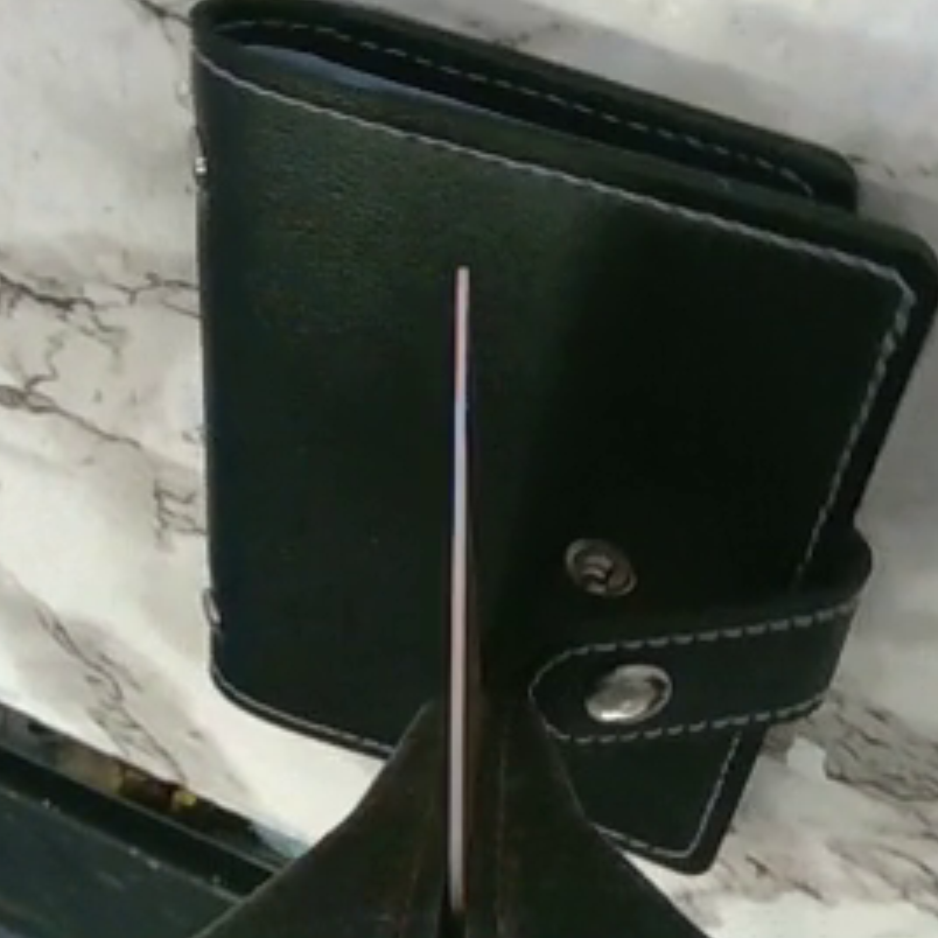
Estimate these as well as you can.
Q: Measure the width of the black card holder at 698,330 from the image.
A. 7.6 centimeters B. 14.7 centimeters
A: A
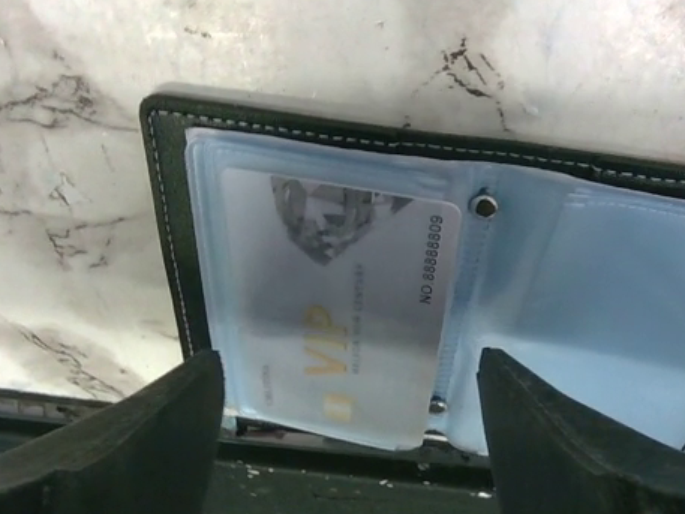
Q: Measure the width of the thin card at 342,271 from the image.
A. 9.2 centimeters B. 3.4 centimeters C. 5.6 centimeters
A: C
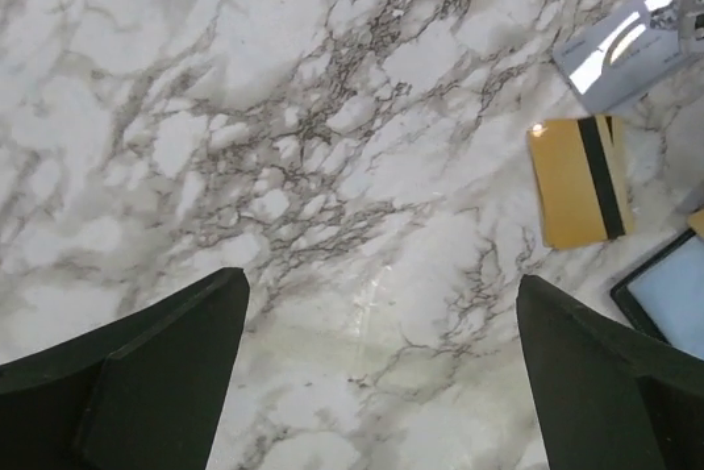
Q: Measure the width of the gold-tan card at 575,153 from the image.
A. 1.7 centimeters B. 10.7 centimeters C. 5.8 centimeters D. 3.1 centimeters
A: C
